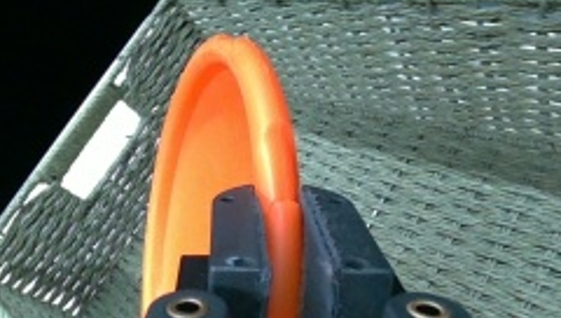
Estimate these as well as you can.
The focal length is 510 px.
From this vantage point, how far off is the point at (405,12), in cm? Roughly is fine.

Close to 28 centimeters.

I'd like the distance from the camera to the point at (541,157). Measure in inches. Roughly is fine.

Looks like 12 inches.

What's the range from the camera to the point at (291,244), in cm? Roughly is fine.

Estimated at 9 centimeters.

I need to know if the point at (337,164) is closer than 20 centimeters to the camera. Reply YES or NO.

NO.

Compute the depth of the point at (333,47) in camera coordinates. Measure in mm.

Somewhere near 343 millimeters.

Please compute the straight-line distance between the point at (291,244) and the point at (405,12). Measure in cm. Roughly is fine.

Best guess: 22 centimeters.

